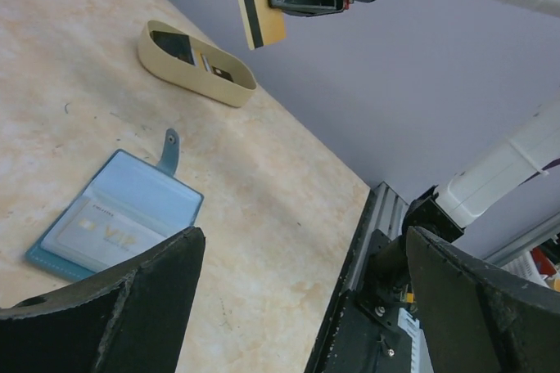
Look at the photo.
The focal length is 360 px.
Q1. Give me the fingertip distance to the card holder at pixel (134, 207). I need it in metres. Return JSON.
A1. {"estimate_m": 0.240}

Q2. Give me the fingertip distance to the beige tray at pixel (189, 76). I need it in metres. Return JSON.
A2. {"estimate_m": 0.448}

